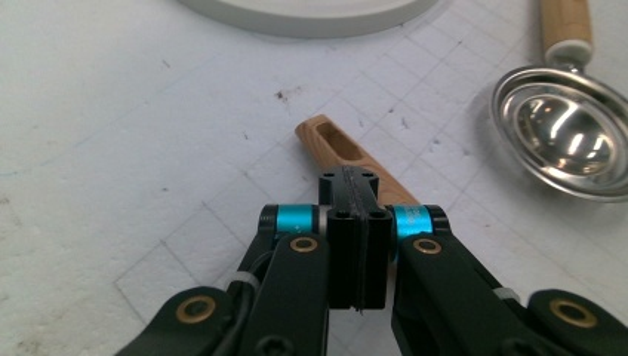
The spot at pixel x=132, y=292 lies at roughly 11 centimeters from the camera.
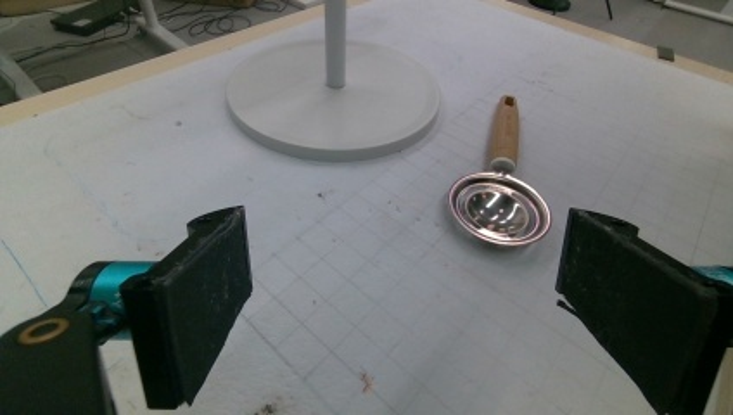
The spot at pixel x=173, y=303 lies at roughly 6 centimeters from the camera.
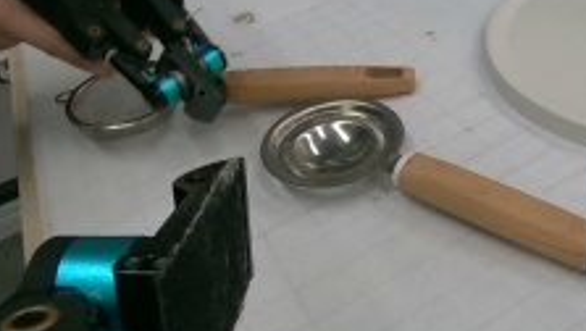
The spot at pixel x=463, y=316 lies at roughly 21 centimeters from the camera.
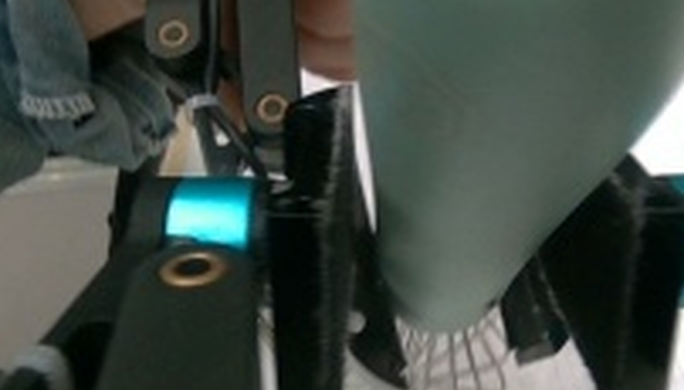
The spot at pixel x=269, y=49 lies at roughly 13 centimeters from the camera.
